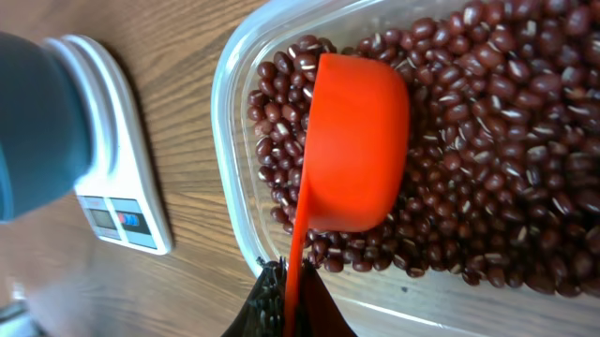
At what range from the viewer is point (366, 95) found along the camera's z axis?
92mm

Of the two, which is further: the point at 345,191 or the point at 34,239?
the point at 34,239

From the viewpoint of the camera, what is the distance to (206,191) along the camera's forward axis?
25.3 cm

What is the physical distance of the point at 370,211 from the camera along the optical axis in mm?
96

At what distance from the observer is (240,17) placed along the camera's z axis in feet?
0.628

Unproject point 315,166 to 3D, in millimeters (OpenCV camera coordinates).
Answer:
(5, 0, 91)

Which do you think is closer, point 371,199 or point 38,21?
point 371,199

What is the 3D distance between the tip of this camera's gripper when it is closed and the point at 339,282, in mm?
111

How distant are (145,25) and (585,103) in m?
0.281

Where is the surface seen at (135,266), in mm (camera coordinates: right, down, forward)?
(-198, 122, 370)

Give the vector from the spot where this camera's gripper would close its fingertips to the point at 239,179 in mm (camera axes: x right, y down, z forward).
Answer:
(-23, -30, 27)

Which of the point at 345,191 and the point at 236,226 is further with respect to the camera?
the point at 236,226

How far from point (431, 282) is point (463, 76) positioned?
0.361 ft

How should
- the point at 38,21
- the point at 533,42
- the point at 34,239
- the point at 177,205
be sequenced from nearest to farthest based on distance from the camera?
the point at 533,42, the point at 177,205, the point at 38,21, the point at 34,239

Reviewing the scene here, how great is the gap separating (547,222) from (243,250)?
10.8 cm

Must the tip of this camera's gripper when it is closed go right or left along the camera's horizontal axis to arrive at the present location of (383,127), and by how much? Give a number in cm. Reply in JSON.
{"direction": "right", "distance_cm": 2.6}

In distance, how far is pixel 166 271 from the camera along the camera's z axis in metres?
0.328

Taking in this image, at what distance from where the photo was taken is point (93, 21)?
0.295 m

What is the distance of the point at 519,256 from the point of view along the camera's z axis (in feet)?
0.329

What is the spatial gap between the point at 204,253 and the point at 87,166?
132 mm

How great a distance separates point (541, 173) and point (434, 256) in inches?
1.77

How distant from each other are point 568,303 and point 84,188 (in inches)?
16.47

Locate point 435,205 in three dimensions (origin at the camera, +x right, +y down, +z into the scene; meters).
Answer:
(0.052, 0.014, 0.114)

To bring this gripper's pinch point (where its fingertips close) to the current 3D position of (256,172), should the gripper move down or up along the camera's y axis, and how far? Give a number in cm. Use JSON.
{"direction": "up", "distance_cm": 3.3}

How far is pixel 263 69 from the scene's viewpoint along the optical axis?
0.111 meters

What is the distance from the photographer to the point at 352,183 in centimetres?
9.2

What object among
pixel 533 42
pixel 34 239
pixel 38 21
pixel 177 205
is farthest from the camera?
pixel 34 239
